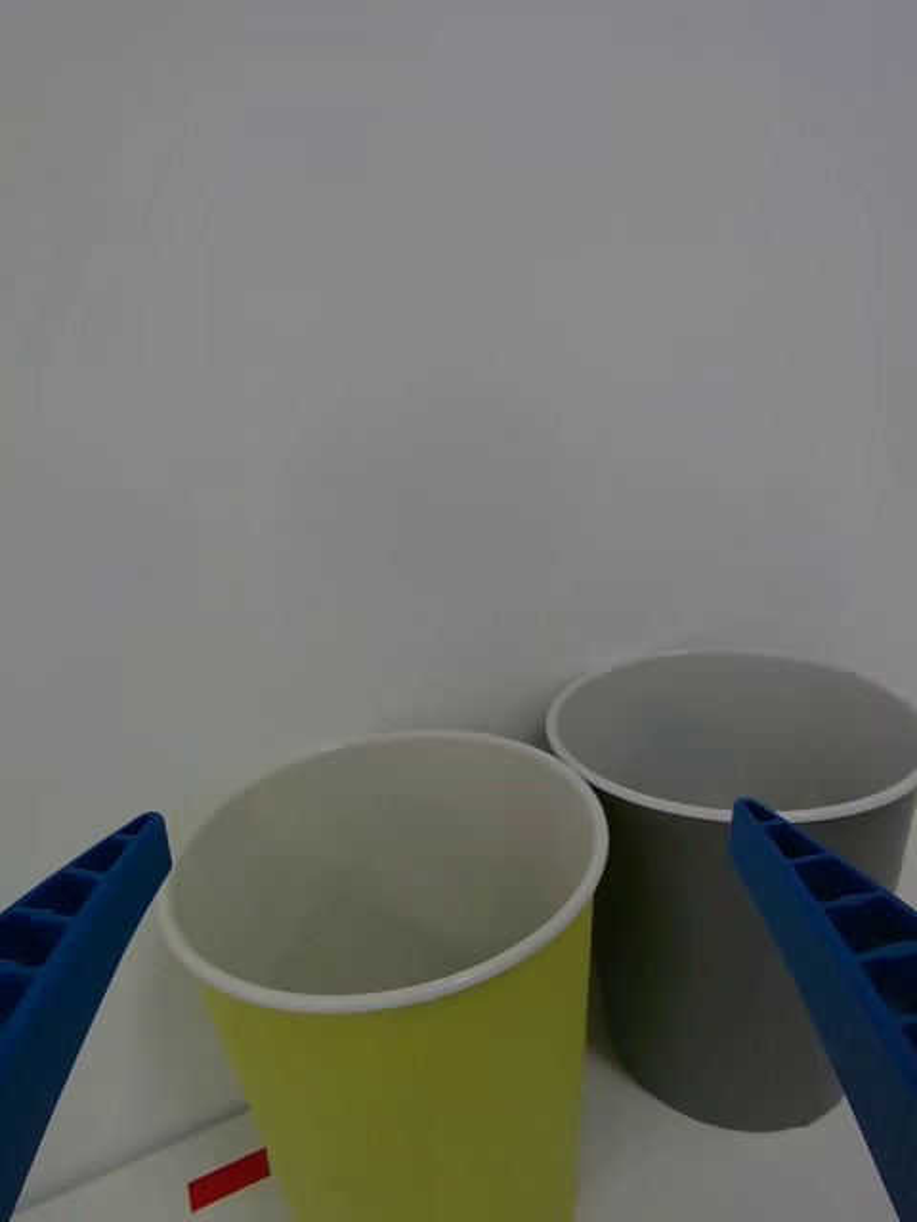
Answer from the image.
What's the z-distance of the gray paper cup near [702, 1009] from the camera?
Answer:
40.1 cm.
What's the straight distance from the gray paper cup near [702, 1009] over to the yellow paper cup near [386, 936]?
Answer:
18.5 cm.
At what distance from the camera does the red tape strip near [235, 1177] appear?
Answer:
43.7 cm.
